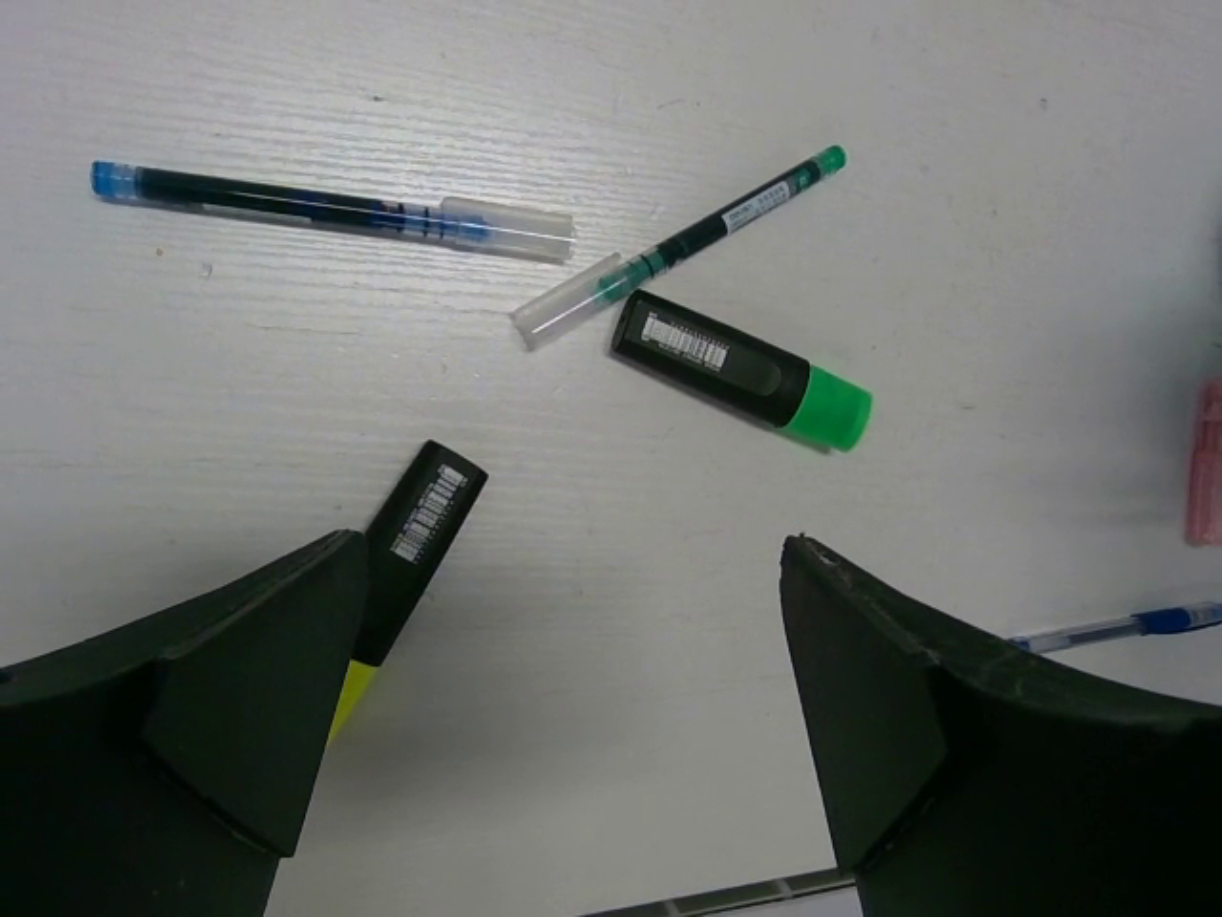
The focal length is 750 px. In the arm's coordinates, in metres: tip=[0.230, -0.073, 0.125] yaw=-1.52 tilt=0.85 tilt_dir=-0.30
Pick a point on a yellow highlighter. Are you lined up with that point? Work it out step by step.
Yellow highlighter: pixel (413, 530)
Spot straight below the gripper: (469, 488)
Error right in the picture ≈ -0.019 m
Error up in the picture ≈ -0.012 m
Picture right, in the arm's axes = (cos(yaw), sin(yaw)) = (cos(-1.52), sin(-1.52)) = (0.051, -0.999)
Picture up, in the arm's axes = (-sin(yaw), cos(yaw)) = (0.999, 0.051)
Move = error right × picture right + error up × picture up = -0.019 × (0.051, -0.999) + (-0.012) × (0.999, 0.051) = (-0.013, 0.018) m
New position = tip + move = (0.230, -0.073) + (-0.013, 0.018) = (0.217, -0.055) m
Length of the move = √((-0.013)² + 0.018²) = 0.022 m
Lined up (within 0.02 m)? 0.022 ≥ 0.02, so no
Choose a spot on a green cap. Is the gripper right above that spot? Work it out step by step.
Green cap: pixel (833, 411)
Spot straight below the gripper: (469, 488)
Error right in the picture ≈ 0.137 m
Error up in the picture ≈ 0.024 m
Picture right, in the arm's axes = (cos(yaw), sin(yaw)) = (cos(-1.52), sin(-1.52)) = (0.051, -0.999)
Picture up, in the arm's axes = (-sin(yaw), cos(yaw)) = (0.999, 0.051)
Move = error right × picture right + error up × picture up = 0.137 × (0.051, -0.999) + 0.024 × (0.999, 0.051) = (0.031, -0.136) m
New position = tip + move = (0.230, -0.073) + (0.031, -0.136) = (0.261, -0.209) m
Length of the move = √(0.031² + (-0.136)²) = 0.139 m
Lined up (within 0.02 m)? 0.139 ≥ 0.02, so no
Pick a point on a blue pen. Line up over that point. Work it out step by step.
Blue pen: pixel (1180, 619)
Spot straight below the gripper: (469, 488)
Error right in the picture ≈ 0.366 m
Error up in the picture ≈ -0.087 m
Picture right, in the arm's axes = (cos(yaw), sin(yaw)) = (cos(-1.52), sin(-1.52)) = (0.051, -0.999)
Picture up, in the arm's axes = (-sin(yaw), cos(yaw)) = (0.999, 0.051)
Move = error right × picture right + error up × picture up = 0.366 × (0.051, -0.999) + (-0.087) × (0.999, 0.051) = (-0.068, -0.370) m
New position = tip + move = (0.230, -0.073) + (-0.068, -0.370) = (0.162, -0.443) m
Length of the move = √((-0.068)² + (-0.370)²) = 0.376 m
Lined up to begin with (within 0.02 m)? 0.376 ≥ 0.02, so no
